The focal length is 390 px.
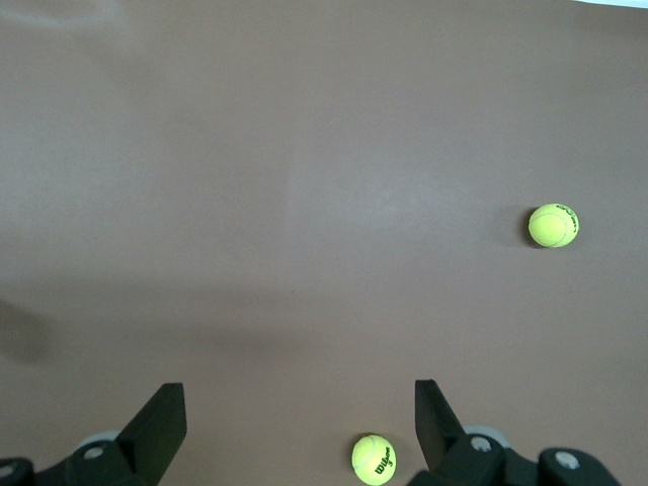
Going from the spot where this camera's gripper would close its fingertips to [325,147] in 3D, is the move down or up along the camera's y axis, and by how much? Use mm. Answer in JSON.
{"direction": "up", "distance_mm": 214}

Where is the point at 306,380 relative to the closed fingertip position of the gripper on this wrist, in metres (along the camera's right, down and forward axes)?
(-0.022, 0.160, 0.469)

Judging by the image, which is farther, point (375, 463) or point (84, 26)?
point (84, 26)

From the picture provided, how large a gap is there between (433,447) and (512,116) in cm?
61.7

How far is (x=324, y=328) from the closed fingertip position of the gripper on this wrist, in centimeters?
47.2

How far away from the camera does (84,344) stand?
2.083 feet

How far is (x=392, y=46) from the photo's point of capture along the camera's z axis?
61.4cm

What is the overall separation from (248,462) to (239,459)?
0.016m

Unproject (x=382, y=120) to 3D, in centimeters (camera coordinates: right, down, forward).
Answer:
(8.8, -19.5, 61.8)

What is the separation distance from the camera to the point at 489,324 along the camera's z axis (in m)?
0.626

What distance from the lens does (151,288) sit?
0.631 metres

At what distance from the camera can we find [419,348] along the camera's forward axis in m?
0.629

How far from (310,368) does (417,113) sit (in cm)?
44.0

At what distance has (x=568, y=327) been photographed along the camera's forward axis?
2.048 feet

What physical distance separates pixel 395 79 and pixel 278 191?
25.5 centimetres

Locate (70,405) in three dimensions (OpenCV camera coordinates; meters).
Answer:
(-0.421, 0.265, 0.638)

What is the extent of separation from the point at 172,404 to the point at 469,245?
1.848 ft

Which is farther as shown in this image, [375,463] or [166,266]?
[166,266]

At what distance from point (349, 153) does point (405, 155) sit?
8.8cm

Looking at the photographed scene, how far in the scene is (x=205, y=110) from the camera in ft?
2.035

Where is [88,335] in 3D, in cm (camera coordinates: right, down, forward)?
(-38.8, 14.9, 63.4)

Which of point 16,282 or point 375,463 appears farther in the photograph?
point 16,282

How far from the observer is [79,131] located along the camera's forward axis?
2.045ft

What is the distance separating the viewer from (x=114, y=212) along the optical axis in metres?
0.627

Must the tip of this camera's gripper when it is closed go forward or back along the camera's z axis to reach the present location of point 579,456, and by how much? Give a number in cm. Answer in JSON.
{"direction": "back", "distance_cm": 6.7}
